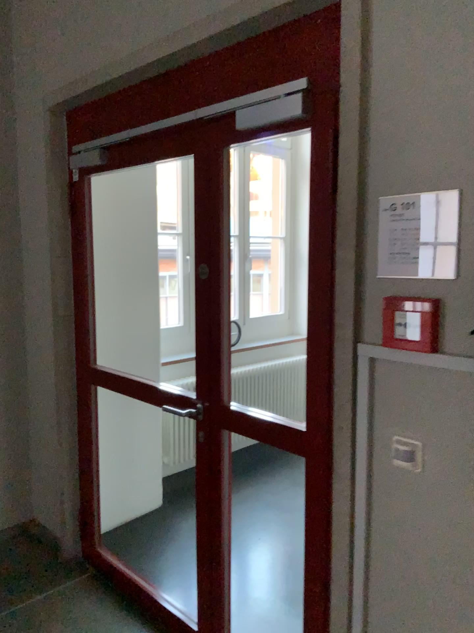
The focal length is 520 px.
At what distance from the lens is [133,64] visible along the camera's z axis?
6.93 feet

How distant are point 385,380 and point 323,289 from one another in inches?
13.6

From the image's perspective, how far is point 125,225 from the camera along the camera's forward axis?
3143 mm

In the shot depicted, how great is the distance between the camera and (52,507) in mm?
3096

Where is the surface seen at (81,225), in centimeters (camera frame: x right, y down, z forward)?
(-81, -44, 273)

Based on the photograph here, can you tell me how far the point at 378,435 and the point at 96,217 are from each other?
211 centimetres

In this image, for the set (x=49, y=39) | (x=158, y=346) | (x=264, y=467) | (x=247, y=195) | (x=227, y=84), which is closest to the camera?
(x=227, y=84)

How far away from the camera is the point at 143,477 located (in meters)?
3.38

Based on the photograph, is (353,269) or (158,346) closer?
(353,269)

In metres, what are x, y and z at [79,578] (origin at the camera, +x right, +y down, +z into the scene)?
(-0.82, 1.40, 2.72)

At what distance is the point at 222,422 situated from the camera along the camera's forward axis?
196cm

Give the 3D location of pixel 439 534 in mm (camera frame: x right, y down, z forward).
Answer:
(525, 579, 1350)

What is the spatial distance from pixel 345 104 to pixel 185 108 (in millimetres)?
798

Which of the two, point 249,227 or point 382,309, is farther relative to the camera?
point 249,227

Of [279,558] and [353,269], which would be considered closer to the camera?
[353,269]

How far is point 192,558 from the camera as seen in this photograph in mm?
2783

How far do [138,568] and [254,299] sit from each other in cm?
266

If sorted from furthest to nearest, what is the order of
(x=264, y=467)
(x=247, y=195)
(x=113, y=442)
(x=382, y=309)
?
(x=247, y=195) > (x=264, y=467) > (x=113, y=442) > (x=382, y=309)

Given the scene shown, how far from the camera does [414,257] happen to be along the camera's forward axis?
1336 millimetres

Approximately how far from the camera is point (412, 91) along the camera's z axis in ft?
4.29

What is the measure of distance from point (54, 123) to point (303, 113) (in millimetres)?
1576

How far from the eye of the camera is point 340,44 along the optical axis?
1.46 meters

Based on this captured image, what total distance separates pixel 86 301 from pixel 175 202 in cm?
174
